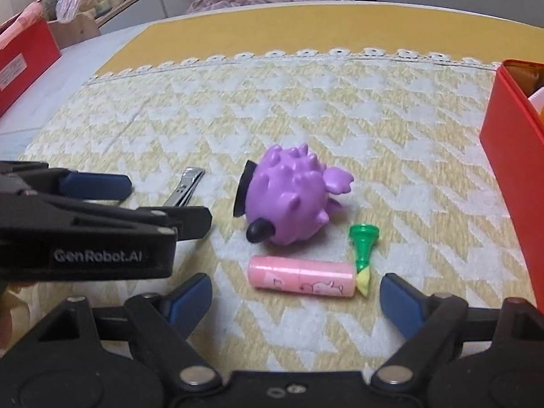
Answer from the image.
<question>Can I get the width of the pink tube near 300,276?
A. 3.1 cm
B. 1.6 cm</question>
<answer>B. 1.6 cm</answer>
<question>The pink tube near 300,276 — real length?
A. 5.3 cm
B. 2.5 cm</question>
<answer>A. 5.3 cm</answer>
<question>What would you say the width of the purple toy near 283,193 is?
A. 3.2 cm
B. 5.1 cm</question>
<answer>B. 5.1 cm</answer>
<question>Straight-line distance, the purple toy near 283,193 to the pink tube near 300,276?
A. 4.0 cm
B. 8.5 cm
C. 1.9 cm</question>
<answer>A. 4.0 cm</answer>
